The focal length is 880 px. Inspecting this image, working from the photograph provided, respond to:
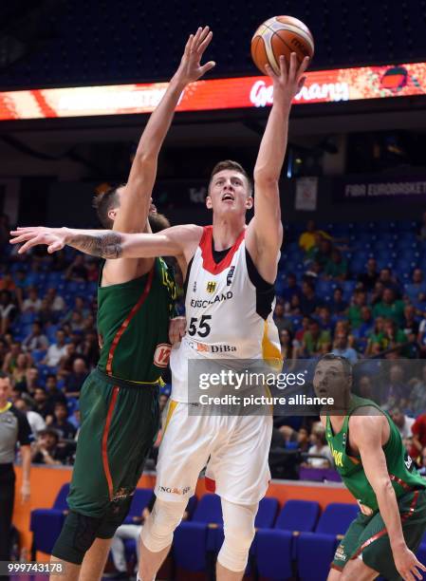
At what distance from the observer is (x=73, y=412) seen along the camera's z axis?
508 inches

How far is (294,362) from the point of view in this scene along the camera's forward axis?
22.1 ft

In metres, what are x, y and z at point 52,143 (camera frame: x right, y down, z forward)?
(-3.41, -3.12, 18.69)

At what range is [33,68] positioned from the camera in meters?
16.4

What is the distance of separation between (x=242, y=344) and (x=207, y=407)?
1.28ft

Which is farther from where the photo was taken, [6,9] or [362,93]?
[6,9]

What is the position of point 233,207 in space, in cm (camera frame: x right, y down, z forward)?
(11, -45, 474)

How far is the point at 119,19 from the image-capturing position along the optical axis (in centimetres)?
1642

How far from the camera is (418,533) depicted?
17.2 feet

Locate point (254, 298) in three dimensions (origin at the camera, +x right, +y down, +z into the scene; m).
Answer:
(0.22, 0.04, 4.62)

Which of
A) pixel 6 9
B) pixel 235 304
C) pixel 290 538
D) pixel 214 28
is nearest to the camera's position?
pixel 235 304

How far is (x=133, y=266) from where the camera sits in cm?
482

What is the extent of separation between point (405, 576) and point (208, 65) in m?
2.93

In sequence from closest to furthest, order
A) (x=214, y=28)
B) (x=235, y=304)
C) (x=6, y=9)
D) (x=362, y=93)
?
(x=235, y=304) < (x=362, y=93) < (x=214, y=28) < (x=6, y=9)

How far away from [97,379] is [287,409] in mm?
1820

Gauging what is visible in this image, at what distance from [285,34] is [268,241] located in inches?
42.8

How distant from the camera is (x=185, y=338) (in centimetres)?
480

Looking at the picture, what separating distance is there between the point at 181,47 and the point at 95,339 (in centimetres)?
535

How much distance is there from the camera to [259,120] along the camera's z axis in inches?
578

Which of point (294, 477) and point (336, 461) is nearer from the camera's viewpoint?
point (336, 461)

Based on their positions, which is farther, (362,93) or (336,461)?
(362,93)

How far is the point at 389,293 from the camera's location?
13.2 metres

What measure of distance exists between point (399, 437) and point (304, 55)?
2323mm
